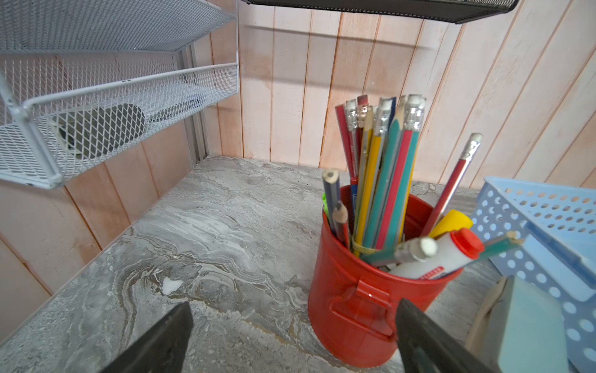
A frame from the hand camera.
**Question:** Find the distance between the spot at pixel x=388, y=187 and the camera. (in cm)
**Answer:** 13.8

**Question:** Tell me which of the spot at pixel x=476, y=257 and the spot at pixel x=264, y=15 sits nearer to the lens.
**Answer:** spot at pixel x=476, y=257

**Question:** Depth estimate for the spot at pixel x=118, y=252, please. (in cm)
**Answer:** 25.1

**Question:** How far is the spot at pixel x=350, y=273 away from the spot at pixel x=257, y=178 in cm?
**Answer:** 30.2

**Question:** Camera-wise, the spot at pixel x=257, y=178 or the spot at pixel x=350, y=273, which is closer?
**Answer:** spot at pixel x=350, y=273

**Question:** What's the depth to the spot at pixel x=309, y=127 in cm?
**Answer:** 45.0

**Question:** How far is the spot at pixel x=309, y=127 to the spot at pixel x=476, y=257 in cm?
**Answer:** 38.5

